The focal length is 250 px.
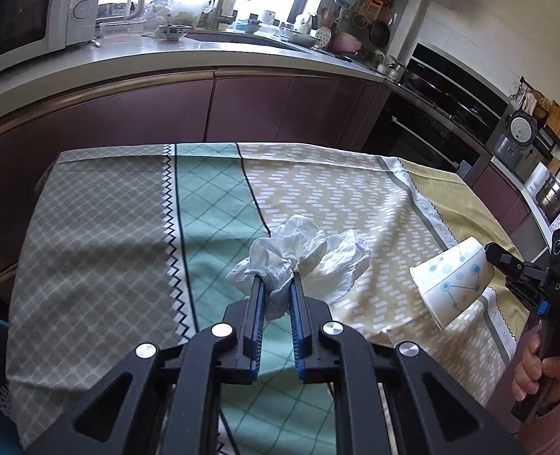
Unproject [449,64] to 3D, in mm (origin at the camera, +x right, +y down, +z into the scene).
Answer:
(1434, -1335, 1399)

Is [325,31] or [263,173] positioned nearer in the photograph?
[263,173]

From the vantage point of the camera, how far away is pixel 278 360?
0.17 metres

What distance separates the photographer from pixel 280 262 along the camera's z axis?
123mm

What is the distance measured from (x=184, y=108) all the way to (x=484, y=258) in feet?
2.04

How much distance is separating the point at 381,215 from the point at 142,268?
302mm

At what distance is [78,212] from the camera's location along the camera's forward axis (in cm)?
18.8

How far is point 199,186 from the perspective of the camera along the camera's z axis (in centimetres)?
26.6

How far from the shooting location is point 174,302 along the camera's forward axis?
0.17 m

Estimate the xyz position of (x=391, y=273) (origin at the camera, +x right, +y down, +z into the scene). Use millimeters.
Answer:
(128, 54, 268)

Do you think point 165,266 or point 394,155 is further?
point 394,155

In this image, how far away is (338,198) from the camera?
1.096 ft

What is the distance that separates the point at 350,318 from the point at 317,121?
1.07 metres

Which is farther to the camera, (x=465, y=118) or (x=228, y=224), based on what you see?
(x=465, y=118)

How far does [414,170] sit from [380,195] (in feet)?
0.67

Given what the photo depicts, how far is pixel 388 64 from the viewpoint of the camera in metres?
1.70

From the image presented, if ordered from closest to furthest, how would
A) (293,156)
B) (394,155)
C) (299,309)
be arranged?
(299,309), (293,156), (394,155)

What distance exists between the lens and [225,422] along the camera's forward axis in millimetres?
125

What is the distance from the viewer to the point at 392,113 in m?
1.58

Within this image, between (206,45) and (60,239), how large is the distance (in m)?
0.58

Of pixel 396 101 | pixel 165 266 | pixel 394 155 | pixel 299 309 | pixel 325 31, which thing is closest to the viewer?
pixel 299 309

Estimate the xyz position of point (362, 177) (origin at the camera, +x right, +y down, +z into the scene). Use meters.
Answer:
(0.138, -0.082, 0.397)

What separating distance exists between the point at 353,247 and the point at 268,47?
2.819 ft
